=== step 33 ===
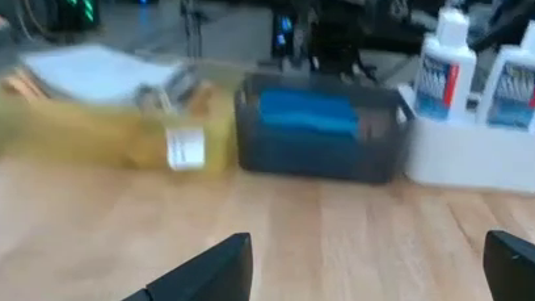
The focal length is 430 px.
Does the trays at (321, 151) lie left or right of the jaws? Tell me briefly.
That's left.
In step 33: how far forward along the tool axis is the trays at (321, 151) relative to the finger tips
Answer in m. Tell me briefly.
0.35 metres from the fingertips.
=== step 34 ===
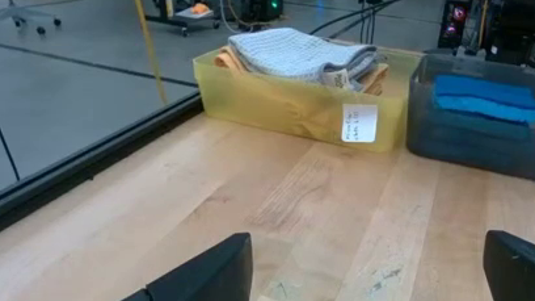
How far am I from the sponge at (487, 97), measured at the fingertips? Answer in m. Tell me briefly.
Close to 0.37 metres.
